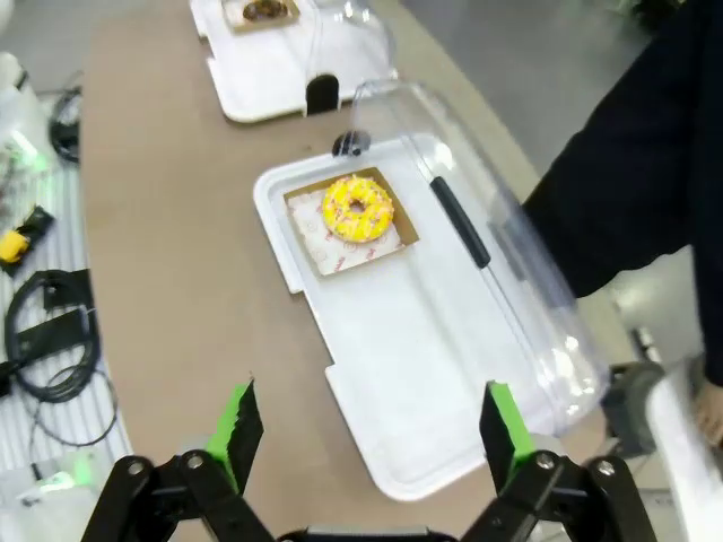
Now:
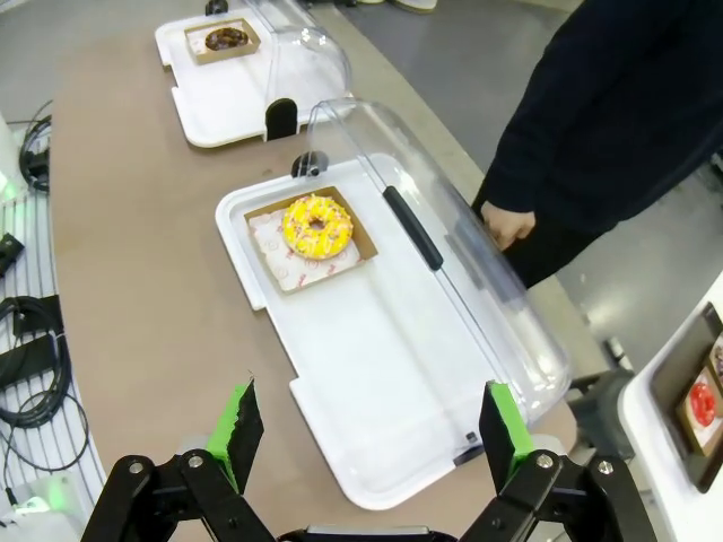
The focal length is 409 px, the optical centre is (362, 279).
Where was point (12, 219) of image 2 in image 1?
[43, 191]
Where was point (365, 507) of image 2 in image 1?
[393, 497]
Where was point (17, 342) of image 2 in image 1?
[47, 316]
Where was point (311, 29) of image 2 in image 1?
[353, 3]
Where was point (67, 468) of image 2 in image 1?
[94, 443]
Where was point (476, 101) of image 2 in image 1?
[516, 76]
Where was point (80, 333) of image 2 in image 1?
[112, 312]
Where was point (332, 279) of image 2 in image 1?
[371, 264]
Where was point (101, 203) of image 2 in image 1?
[134, 178]
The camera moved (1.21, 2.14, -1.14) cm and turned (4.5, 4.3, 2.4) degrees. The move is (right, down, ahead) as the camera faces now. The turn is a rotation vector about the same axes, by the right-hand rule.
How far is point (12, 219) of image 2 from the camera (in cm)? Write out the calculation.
Same point in image 1: (43, 191)
Lens distortion: too large to triangulate
Depth ~ 62.5 cm
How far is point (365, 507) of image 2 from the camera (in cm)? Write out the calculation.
Same point in image 1: (393, 497)
Lens distortion: too large to triangulate
Depth ~ 40.2 cm
